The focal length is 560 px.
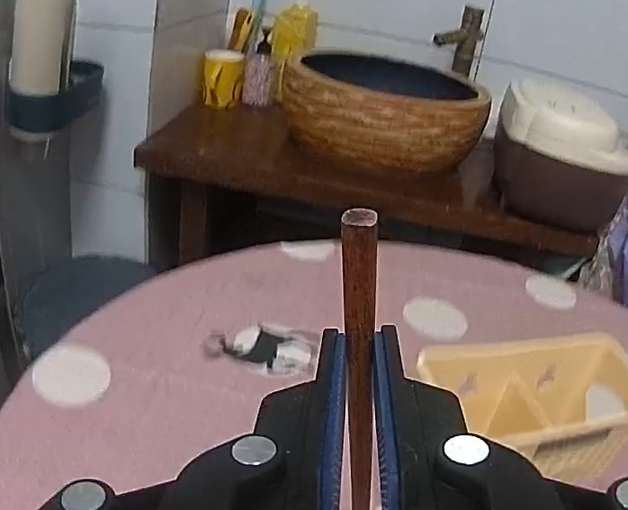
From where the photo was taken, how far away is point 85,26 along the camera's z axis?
84.1 centimetres

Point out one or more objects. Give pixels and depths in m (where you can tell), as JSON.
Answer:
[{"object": "dark wooden chopstick", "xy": [358, 300]}, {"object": "woven basin", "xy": [386, 113], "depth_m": 0.816}, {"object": "rice cooker", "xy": [564, 157], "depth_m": 0.748}, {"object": "cream plastic utensil basket", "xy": [539, 396]}]

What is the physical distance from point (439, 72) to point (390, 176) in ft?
1.04

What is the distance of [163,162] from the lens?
2.873ft

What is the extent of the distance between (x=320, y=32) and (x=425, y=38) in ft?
0.78

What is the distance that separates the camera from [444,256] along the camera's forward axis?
70.7cm

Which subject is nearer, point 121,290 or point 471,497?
point 471,497

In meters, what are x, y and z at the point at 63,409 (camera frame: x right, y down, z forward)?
(-0.203, 0.128, 0.403)

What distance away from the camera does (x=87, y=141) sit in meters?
0.95

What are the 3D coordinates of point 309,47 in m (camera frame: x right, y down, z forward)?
(-0.013, -0.455, 1.155)

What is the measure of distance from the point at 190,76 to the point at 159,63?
0.15m

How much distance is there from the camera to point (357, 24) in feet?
3.79

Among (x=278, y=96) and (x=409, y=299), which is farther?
(x=278, y=96)

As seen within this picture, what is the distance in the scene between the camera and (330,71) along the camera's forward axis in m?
1.06

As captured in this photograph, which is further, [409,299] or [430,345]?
[409,299]

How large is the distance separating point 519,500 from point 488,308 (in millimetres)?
575

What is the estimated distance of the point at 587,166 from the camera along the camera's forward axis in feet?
2.43

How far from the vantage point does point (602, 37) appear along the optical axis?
1.08 meters
